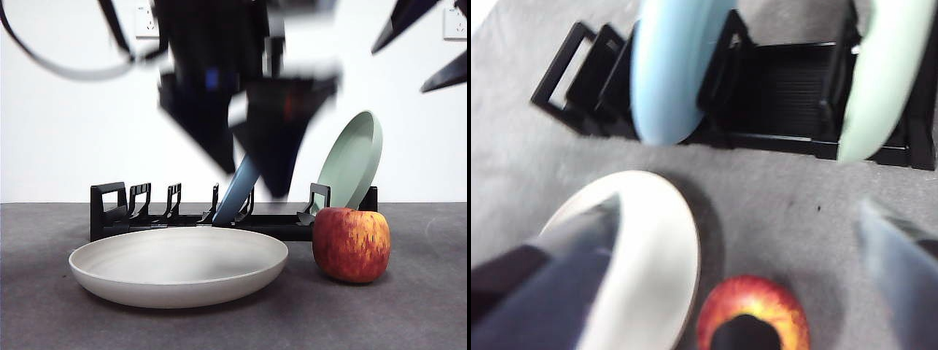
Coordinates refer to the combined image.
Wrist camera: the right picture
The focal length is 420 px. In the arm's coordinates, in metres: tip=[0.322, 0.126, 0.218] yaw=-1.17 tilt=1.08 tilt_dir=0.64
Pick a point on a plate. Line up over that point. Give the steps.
Plate: pixel (642, 248)
Where the gripper would land: (857, 337)
Error right in the image ≈ -0.181 m
Error up in the image ≈ 0.085 m
Image right, in the arm's axes = (cos(yaw), sin(yaw)) = (cos(-1.17), sin(-1.17)) = (0.390, -0.921)
Image up, in the arm's axes = (-sin(yaw), cos(yaw)) = (0.921, 0.390)
Move = error right * image right + error up * image up = -0.181 * (0.390, -0.921) + 0.085 * (0.921, 0.390) = (0.008, 0.200) m
Goal = tip + move = (0.322, 0.126) + (0.008, 0.200) = (0.330, 0.326) m
Length of the move = sqrt(0.008^2 + 0.200^2) = 0.200 m
Lined up already (within 0.02 m)? 0.200 >= 0.02, so no
